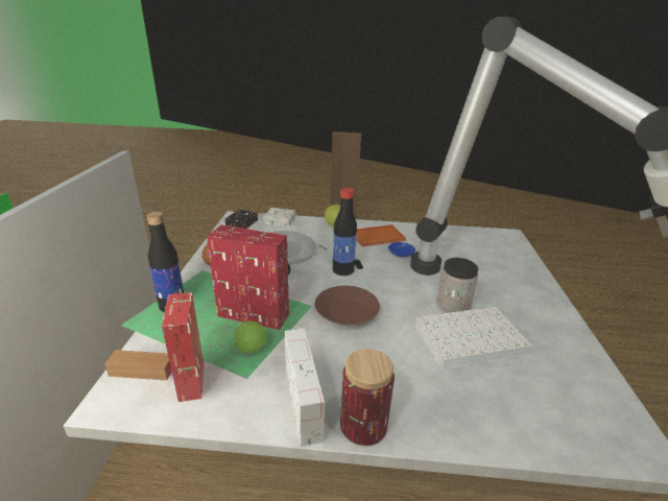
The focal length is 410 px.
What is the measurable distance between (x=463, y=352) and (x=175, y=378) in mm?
539

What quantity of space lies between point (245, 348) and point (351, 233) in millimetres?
396

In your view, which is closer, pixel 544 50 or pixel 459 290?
pixel 544 50

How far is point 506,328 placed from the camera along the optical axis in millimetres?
893

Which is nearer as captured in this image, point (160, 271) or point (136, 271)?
point (160, 271)

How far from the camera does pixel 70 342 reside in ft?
3.79

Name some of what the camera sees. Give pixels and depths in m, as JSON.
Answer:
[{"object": "jar", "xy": [457, 285], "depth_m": 0.928}, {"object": "plate", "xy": [347, 305], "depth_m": 0.984}, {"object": "book", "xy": [471, 337], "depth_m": 0.863}, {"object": "bottle", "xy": [344, 236], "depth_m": 1.045}]

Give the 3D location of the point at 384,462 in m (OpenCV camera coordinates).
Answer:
(0.080, 0.337, 0.659)

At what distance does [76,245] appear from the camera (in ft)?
3.78

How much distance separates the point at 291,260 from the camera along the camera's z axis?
114.0 centimetres

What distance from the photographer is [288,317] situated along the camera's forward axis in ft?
3.09

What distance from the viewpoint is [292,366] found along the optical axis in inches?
26.82

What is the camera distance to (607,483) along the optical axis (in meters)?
0.64

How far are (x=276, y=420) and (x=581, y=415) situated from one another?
1.754ft

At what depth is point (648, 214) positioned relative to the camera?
2.582 feet

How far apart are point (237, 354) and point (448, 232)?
81.2cm

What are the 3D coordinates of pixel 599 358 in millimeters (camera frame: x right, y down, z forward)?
(549, 223, 857)

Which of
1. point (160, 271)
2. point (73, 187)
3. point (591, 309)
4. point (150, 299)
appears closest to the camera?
point (160, 271)
